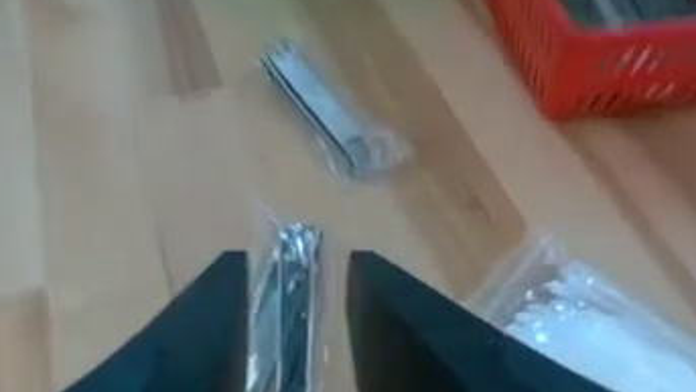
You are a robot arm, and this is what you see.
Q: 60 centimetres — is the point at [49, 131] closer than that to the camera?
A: yes
